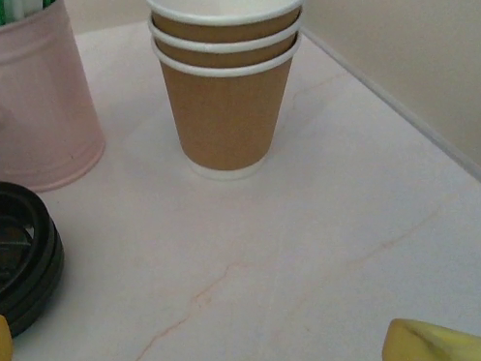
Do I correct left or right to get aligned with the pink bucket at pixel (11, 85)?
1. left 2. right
1
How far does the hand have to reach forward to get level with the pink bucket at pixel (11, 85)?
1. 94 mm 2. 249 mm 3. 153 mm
3
